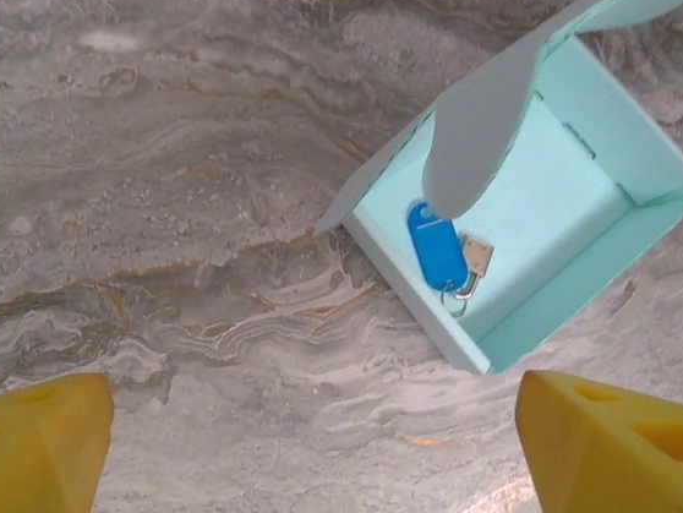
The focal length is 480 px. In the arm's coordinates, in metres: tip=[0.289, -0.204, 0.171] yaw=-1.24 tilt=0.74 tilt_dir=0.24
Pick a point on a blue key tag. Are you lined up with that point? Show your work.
Blue key tag: pixel (435, 246)
Where the gripper would land if lowered vertically: (286, 378)
Gap right in the picture ~ 0.076 m
Gap up in the picture ~ 0.066 m
Picture right, in the arm's axes = (cos(yaw), sin(yaw)) = (cos(-1.24), sin(-1.24)) = (0.325, -0.946)
Picture up, in the arm's axes = (-sin(yaw), cos(yaw)) = (0.946, 0.325)
Move = gap right * picture right + gap up * picture up = 0.076 * (0.325, -0.946) + 0.066 * (0.946, 0.325) = (0.087, -0.050) m
New position = tip + move = (0.289, -0.204) + (0.087, -0.050) = (0.376, -0.254) m
Length of the move = sqrt(0.087**2 + (-0.050)**2) = 0.100 m
Lined up (within 0.02 m)? 0.100 >= 0.02, so no
